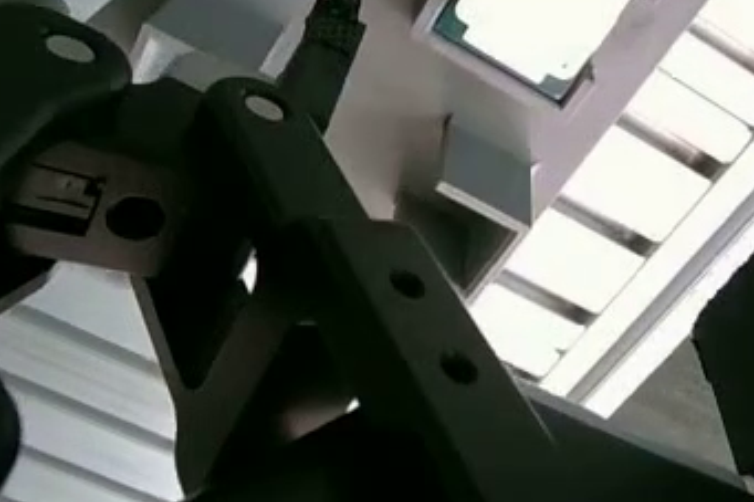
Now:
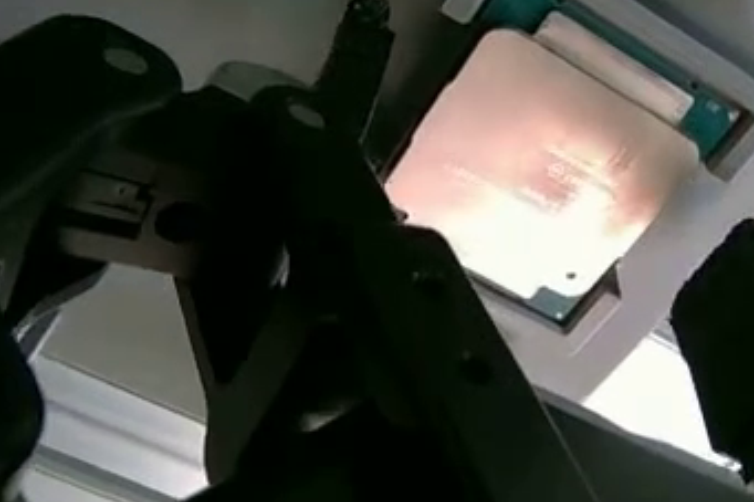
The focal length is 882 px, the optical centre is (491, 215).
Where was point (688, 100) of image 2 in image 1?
out of view
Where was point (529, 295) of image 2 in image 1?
[539, 81]
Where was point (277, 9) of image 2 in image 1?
out of view
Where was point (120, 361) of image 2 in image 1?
hidden
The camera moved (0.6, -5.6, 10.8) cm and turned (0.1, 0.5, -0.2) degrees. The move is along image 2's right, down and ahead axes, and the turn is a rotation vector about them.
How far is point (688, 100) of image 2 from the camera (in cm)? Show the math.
Match in image 1: out of view, so can't triangulate
Depth ≈ 14.3 cm
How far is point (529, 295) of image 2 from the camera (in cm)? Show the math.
Match in image 1: (539, 81)
Lens distortion: small
With the camera's turn undone = (539, 81) rotated by (-0.1, -0.5, 0.2) degrees = (532, 83)
Disparity in y = 83 - 295 = -212 px
Pixels from centre = 83 - 215 = -132 px
Depth = (focal length × move down - pixels from centre × move ahead) / disparity = (882 × (-5.6) - (-132) × 10.8) / (-212) = (-4939.2 - (-1425.6)) / (-212) = -3513.6 / (-212) = 16.6 cm
